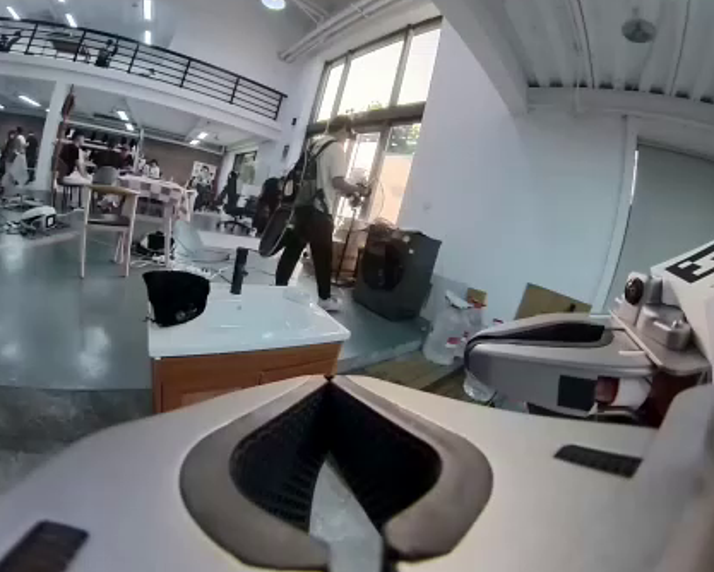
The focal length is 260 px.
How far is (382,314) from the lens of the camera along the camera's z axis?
100.97 inches

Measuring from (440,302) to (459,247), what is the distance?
638mm

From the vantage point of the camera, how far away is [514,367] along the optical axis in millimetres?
142

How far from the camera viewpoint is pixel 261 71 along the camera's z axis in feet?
16.25

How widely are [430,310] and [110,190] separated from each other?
3041 mm

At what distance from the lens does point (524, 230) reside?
2.25 metres

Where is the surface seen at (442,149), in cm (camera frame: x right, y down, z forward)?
(107.5, -162.6, 281.5)

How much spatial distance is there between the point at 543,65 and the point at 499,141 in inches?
34.75

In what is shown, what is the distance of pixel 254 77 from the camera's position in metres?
4.95

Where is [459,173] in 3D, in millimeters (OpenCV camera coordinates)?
(1197, -1249, 2690)

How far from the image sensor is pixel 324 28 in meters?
3.83

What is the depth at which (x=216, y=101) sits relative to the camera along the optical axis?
14.894ft

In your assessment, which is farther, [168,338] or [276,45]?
[276,45]

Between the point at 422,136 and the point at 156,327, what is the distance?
3492mm

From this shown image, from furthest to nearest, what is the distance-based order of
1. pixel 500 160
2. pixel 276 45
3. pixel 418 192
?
1. pixel 276 45
2. pixel 418 192
3. pixel 500 160

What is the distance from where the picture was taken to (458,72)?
2523mm

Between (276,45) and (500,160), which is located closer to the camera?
(500,160)
